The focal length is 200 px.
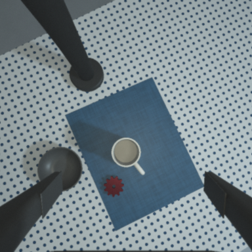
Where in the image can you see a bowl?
[62,163]

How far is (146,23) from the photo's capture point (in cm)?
56.1

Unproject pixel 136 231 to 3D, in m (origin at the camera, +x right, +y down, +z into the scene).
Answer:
(0.026, 0.272, 0.505)

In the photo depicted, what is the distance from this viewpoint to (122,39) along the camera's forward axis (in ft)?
1.82

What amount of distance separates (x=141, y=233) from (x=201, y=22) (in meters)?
0.61

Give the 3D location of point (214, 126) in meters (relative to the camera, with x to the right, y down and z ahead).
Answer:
(0.244, 0.001, 0.534)

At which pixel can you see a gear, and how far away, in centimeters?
(111, 184), 50.8 centimeters

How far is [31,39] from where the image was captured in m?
1.45

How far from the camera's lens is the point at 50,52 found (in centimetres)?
54.9

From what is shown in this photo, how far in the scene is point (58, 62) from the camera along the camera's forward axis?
546 mm

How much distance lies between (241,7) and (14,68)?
2.207 ft

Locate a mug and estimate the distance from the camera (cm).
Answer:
(126, 153), 52.0 cm

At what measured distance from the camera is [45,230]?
1.652 ft

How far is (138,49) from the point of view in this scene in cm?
55.3

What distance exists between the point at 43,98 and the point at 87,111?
123 mm

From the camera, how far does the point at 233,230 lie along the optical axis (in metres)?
0.51

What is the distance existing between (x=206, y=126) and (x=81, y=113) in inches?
13.46
